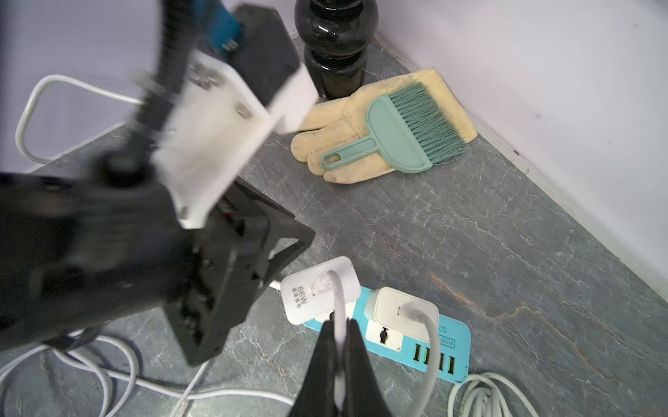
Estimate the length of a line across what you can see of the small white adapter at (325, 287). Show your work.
Real size ≈ 4.5 cm
Edges: (283, 303), (356, 276)
Size in the image = √((356 − 283)² + (303 − 276)²) = 78 px
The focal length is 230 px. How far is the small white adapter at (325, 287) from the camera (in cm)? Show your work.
Distance from the camera = focal length × real size / size in the image = 230 × 4.5 / 78 = 13.3 cm
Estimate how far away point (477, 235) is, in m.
0.278
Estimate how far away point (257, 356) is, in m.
0.231
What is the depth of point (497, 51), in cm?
30.2
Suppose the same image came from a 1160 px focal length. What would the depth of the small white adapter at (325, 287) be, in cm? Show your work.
Distance from the camera = focal length × real size / size in the image = 1160 × 4.5 / 78 = 66.9 cm
